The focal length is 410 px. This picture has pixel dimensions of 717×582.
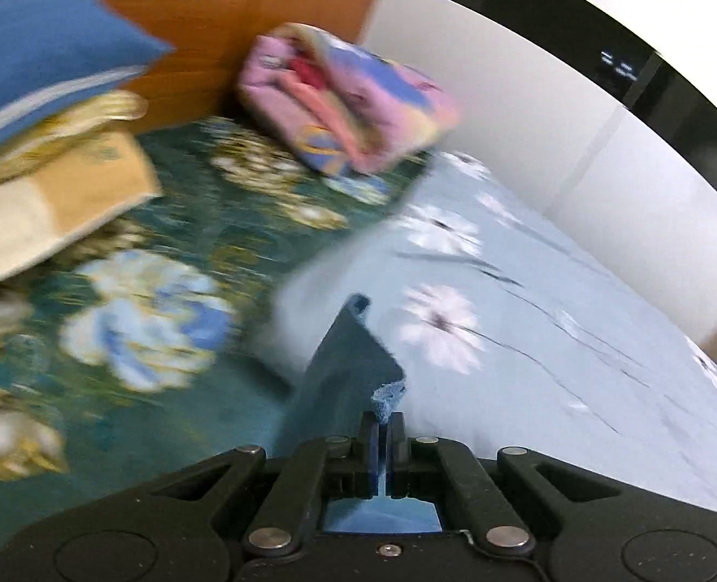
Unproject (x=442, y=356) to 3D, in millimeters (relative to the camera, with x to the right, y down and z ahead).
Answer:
(96, 74, 453)

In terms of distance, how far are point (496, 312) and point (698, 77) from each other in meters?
1.489

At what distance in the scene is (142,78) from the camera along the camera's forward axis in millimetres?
579

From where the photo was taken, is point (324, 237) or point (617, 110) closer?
point (324, 237)

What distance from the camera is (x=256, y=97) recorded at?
31.49 inches

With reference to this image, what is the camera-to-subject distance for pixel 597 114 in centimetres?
126.4

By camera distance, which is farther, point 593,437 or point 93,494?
point 593,437

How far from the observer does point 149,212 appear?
20.30 inches

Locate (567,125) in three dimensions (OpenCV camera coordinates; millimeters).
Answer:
(793, -662, 1331)

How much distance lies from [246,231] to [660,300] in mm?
1723

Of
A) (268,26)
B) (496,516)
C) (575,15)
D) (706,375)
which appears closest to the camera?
(496,516)

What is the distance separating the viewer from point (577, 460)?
0.416m

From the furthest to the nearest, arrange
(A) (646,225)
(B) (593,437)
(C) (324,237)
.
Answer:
(A) (646,225) > (C) (324,237) > (B) (593,437)

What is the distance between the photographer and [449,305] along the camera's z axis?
548 mm

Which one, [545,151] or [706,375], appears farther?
[545,151]

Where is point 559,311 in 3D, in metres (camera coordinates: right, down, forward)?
(0.384, 0.034, 0.709)

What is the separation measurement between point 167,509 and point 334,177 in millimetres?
821

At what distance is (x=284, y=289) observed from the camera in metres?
0.419

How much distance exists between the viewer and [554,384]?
52.9 cm

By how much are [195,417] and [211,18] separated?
0.722m

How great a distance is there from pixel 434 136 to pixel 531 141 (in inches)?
25.36

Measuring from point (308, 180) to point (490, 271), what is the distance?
39.2 centimetres

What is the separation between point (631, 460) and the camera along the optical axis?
0.464 metres
